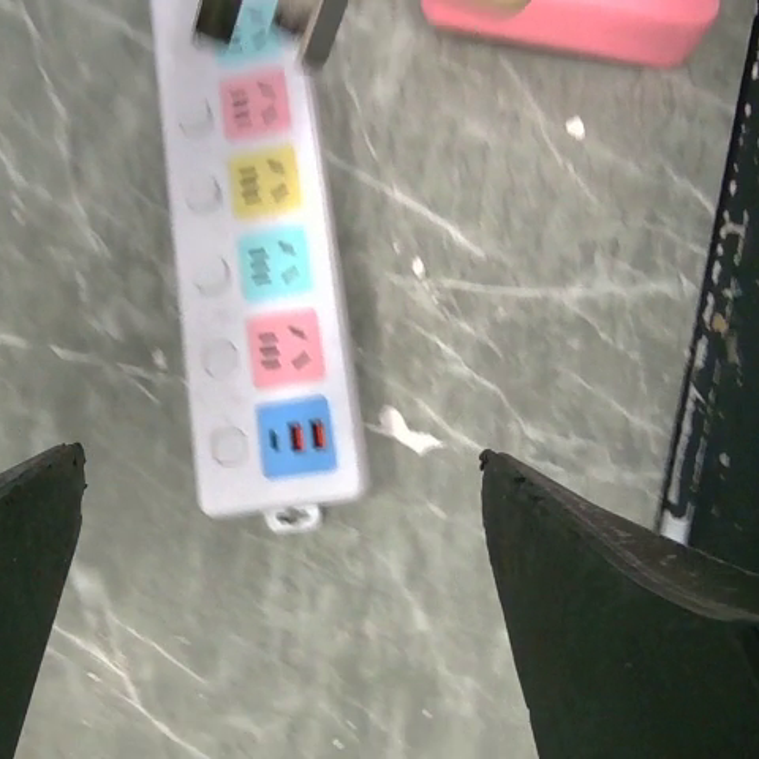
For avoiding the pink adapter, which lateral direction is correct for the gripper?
Left.

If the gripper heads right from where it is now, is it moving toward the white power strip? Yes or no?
No.

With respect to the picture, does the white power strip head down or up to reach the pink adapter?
Up.

